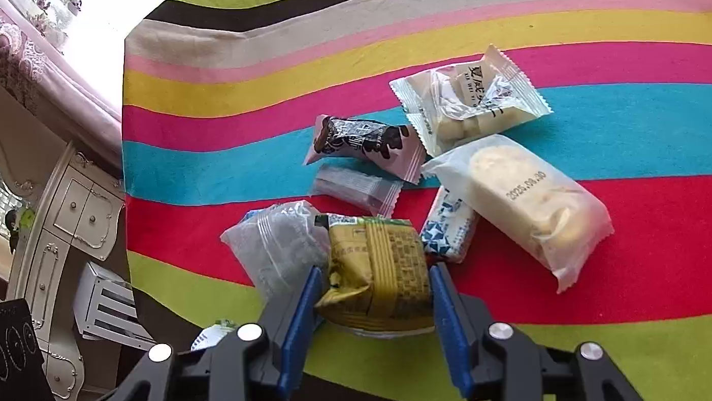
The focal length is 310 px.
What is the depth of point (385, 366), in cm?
13.4
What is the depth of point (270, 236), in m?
0.149
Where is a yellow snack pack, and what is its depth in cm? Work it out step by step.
Location: (378, 273)
Opposite edges: (375, 332), (378, 217)
Size in pixels = sqrt((378 - 375)^2 + (332 - 217)^2) = 115 px
Actual size ≈ 4.8 cm
Distance = focal length * actual size / size in pixels = 310 * 4.8 / 115 = 12.9 cm
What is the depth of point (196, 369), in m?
0.065
